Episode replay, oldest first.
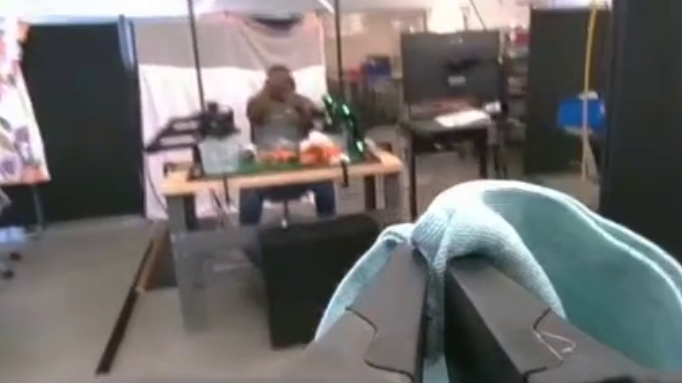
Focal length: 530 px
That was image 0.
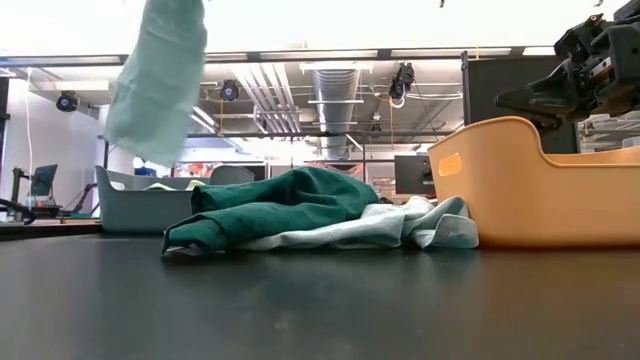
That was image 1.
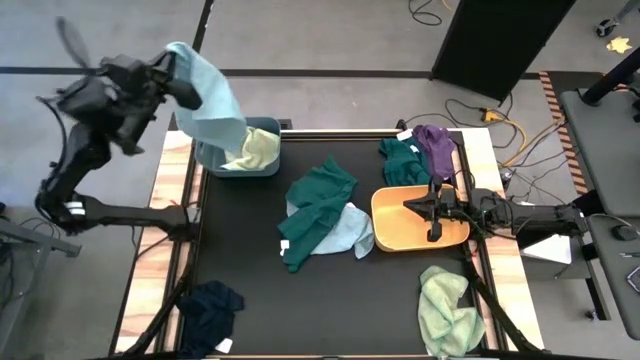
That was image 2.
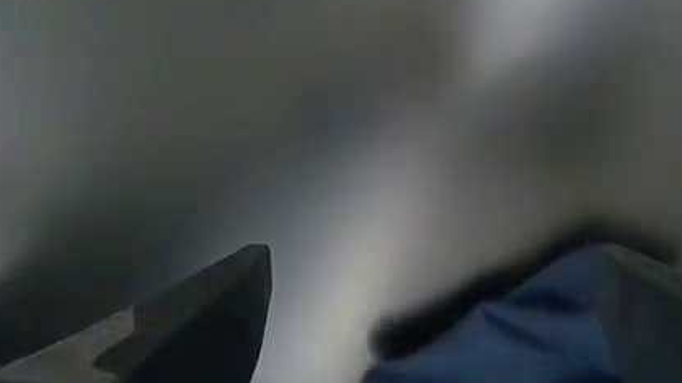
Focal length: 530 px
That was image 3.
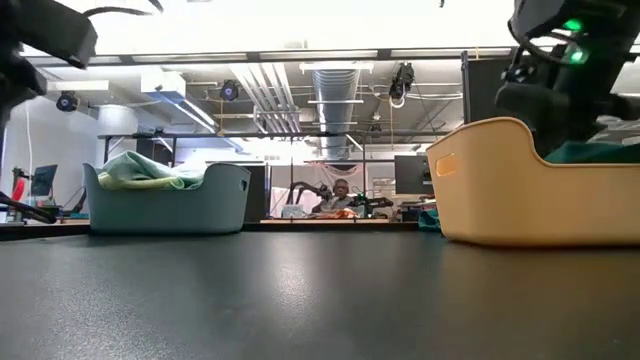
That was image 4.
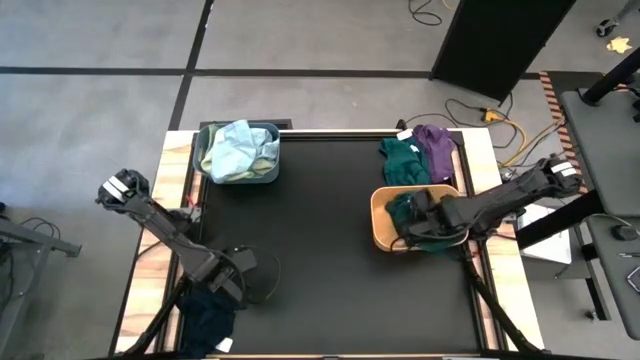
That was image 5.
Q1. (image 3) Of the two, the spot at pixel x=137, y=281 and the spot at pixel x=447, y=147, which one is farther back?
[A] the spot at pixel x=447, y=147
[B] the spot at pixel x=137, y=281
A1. [B]

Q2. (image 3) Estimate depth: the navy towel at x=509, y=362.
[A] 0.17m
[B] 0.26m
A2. [A]

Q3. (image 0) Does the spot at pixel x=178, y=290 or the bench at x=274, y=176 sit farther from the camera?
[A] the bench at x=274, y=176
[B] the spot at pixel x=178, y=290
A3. [B]

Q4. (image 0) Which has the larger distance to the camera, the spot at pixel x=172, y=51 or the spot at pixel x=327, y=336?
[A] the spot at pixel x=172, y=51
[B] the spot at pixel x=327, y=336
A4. [A]

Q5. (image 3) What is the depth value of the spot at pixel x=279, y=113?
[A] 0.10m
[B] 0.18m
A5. [B]

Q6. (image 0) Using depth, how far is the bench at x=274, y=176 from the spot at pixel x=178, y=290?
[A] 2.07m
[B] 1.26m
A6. [B]

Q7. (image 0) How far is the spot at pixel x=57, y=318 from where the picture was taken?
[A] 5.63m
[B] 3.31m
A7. [B]

